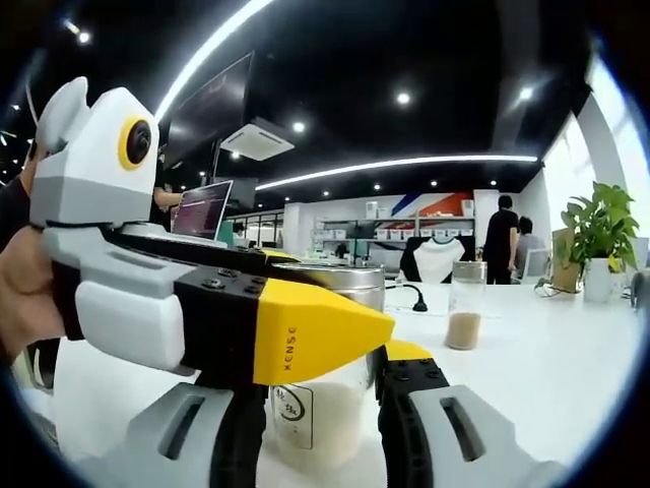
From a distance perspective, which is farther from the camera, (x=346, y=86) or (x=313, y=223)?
(x=313, y=223)

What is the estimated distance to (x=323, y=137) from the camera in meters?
3.479

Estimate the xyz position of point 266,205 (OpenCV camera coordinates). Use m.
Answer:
(-1.473, -1.012, 5.494)

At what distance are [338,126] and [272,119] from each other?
3.516 ft

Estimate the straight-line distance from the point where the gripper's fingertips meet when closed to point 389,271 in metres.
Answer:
4.654

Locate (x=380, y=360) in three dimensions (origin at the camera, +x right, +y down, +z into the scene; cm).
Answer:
(2.8, 5.6, 9.0)

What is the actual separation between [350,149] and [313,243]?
2.571 meters

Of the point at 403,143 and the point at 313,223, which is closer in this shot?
the point at 403,143

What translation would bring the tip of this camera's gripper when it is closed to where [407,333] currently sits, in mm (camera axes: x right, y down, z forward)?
(129, 92, 183)

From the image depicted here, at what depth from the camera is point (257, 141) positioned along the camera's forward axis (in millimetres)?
2918

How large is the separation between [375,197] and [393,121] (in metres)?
2.694

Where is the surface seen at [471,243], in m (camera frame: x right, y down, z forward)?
(0.776, -0.003, 0.920)

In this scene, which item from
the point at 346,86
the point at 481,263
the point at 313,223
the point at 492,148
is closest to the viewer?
the point at 481,263

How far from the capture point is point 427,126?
2.794 m

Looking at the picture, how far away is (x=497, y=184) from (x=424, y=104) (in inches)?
122.30

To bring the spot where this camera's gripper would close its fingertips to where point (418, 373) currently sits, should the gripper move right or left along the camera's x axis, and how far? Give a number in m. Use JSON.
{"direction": "right", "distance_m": 0.027}

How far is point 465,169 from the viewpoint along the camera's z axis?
382.7cm

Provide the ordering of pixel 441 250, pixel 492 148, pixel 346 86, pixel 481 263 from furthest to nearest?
pixel 492 148 > pixel 346 86 > pixel 441 250 > pixel 481 263

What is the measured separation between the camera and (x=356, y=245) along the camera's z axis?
3.971 m

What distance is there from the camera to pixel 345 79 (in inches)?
81.20

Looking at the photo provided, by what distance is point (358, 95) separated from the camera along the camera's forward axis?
2335mm

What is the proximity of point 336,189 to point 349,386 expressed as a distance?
551.6 cm

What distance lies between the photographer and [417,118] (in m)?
2.637

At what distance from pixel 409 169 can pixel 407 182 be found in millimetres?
631

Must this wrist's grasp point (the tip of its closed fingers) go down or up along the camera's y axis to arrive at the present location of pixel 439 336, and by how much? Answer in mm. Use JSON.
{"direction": "down", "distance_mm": 94}

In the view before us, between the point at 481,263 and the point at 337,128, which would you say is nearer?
the point at 481,263

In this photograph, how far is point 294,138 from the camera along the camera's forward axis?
334.1cm
